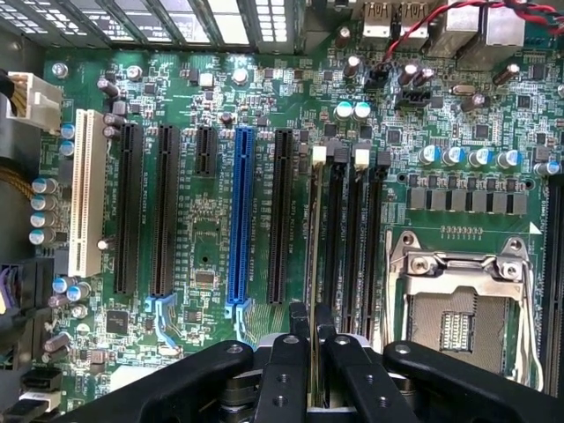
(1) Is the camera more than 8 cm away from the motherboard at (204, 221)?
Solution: yes
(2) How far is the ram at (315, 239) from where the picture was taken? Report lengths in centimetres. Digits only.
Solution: 18.3
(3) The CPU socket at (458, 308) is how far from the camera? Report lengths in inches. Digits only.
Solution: 7.0
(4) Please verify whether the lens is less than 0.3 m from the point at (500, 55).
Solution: yes
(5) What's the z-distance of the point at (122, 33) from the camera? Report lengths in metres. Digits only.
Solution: 0.175
